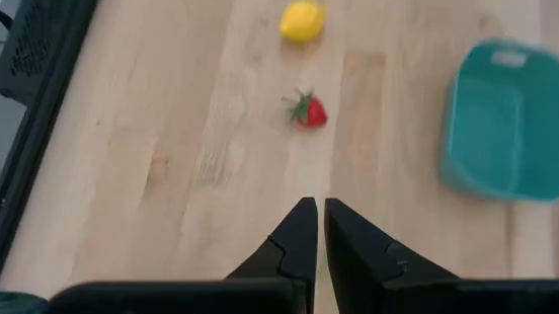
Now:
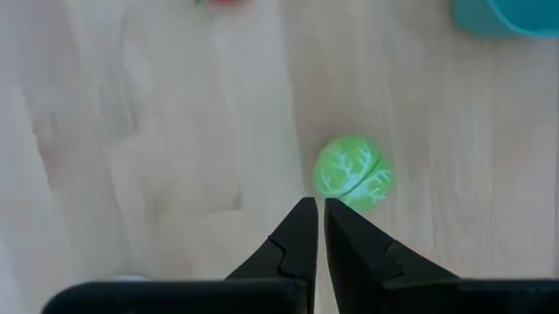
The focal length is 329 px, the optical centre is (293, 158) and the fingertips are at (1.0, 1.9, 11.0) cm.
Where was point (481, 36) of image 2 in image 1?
[456, 191]
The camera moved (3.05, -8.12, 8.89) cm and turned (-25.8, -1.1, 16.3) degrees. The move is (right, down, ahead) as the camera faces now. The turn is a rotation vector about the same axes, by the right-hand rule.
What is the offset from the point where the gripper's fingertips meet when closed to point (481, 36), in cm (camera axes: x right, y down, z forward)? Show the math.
In image 1: (456, 191)
Lens distortion: small
With the camera's turn undone = (456, 191) rotated by (25.8, 1.1, -16.3) degrees = (460, -16)
Shift in y = -16 - 36 = -52 px
Pixels from centre = -16 - 158 = -174 px
Depth = (focal length * move down - pixels from centre * move ahead) / shift = (329 * (-8.12) - (-174) * 8.89) / (-52) = (-2671.48 - (-1546.86)) / (-52) = -1124.62 / (-52) = 21.6 cm
Right of the camera = (x - centre x) * depth / focal length = (481 - 293) * 21.6 / 329 = 12.3 cm
Down from the camera = (y - centre y) * depth / focal length = (36 - 158) * 21.6 / 329 = -8.0 cm
From the fingertips = (right, down, depth) - fingertips = (12.3, -8.0, 21.6) - (1.0, 1.9, 11.0) = (11.3, -9.9, 10.6) cm
Is that point where the fingertips would close? no
